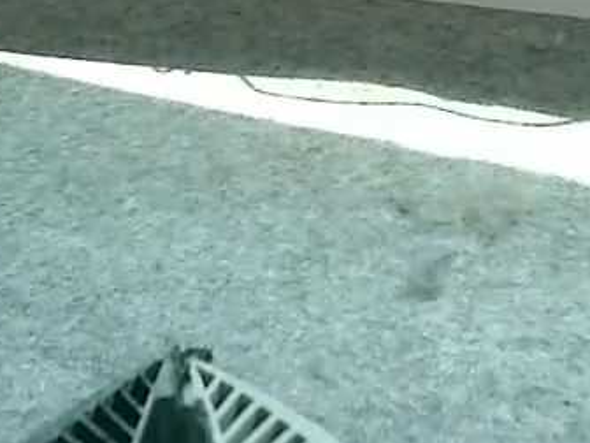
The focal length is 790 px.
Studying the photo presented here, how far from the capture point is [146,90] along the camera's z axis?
0.395 meters

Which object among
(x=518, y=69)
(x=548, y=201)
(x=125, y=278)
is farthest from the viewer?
(x=518, y=69)

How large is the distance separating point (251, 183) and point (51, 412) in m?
0.132

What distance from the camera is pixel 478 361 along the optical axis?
0.259 metres

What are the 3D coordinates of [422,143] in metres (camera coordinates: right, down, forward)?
(0.055, -0.034, 0.354)

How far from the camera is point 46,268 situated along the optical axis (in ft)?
0.969

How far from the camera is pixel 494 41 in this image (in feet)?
1.382

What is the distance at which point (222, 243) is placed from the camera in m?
0.305

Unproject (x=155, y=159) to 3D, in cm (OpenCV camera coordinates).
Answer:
(-6.2, -2.8, 35.0)

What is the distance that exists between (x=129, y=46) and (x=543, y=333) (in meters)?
0.271

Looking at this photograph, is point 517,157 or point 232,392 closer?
point 232,392

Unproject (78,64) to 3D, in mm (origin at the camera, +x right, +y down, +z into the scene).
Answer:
(-115, -84, 417)

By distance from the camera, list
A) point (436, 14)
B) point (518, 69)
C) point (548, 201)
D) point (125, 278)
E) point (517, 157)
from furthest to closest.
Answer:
point (436, 14) > point (518, 69) > point (517, 157) > point (548, 201) > point (125, 278)

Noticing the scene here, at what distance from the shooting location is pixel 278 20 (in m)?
0.447

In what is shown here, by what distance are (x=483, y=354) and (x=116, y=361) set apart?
121 millimetres

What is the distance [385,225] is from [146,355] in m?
0.107

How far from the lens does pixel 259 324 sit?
27.2 centimetres

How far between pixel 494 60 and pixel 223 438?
1.098 feet

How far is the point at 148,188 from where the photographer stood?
333 millimetres

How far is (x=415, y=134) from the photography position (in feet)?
1.178

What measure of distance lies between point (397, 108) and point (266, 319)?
0.145 m

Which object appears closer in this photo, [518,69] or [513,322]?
[513,322]
